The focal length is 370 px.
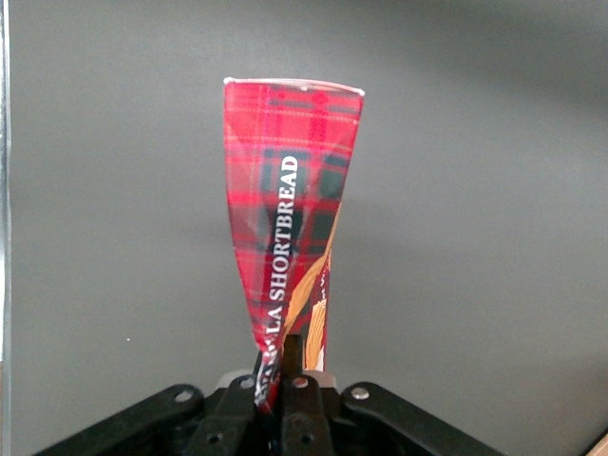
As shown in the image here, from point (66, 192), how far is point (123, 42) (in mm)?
224

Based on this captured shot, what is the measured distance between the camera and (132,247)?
549 mm

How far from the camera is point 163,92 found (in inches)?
19.67

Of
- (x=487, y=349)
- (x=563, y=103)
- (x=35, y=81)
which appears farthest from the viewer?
(x=487, y=349)

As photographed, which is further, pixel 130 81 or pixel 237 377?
pixel 130 81

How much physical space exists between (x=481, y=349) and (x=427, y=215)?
25.4cm

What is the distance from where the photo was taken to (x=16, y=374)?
0.590m

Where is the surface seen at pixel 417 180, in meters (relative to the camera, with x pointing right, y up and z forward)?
(0.164, 0.078, 0.543)

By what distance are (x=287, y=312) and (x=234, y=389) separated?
30 mm

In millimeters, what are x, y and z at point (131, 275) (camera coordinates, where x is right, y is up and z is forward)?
(-267, -64, 559)

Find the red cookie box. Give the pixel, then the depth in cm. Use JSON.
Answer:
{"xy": [290, 218], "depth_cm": 10.5}

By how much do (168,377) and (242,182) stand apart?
0.596 m

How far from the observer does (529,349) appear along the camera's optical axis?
618mm

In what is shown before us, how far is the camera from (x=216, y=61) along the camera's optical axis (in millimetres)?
494

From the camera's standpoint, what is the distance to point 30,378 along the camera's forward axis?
0.593 meters

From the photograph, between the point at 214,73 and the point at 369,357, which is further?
the point at 369,357

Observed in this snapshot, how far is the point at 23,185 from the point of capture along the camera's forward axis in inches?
20.50

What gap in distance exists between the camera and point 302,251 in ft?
0.354
